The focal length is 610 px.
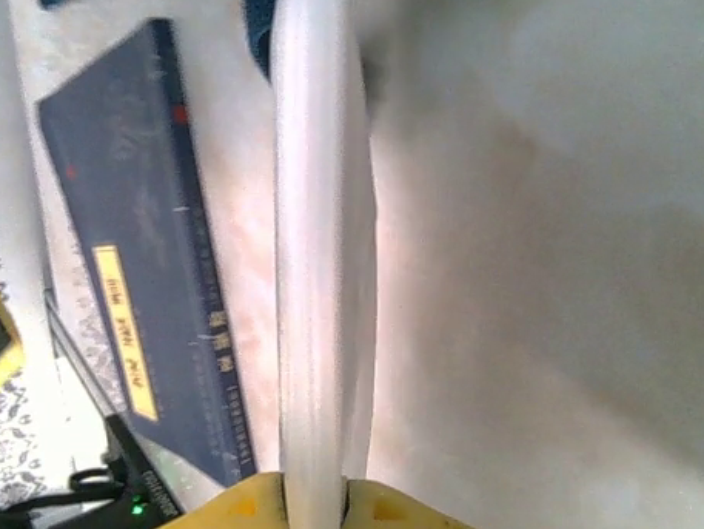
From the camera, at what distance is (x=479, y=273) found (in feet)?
0.407

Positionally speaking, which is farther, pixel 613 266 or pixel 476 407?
pixel 476 407

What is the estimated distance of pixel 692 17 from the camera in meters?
0.085

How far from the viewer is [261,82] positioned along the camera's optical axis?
0.578ft

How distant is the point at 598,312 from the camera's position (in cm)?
10.4

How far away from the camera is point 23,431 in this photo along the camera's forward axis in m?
0.618

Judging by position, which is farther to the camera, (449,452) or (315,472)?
(449,452)

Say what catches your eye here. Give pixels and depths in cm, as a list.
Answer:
- white packet [319,218]: 6.0 cm

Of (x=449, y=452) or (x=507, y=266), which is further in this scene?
(x=449, y=452)

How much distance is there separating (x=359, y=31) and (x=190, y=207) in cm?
11.0

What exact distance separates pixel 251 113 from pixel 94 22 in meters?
0.157

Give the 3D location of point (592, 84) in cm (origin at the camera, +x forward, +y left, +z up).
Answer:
(9.7, -3.7, 2.8)

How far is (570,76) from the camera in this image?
99 millimetres

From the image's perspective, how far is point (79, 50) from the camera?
1.050 ft

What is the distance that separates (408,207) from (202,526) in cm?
8.3

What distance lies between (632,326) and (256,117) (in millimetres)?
124

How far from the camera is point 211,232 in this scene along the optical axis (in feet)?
0.742

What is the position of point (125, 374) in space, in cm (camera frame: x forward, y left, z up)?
(32.1, 12.3, -5.9)
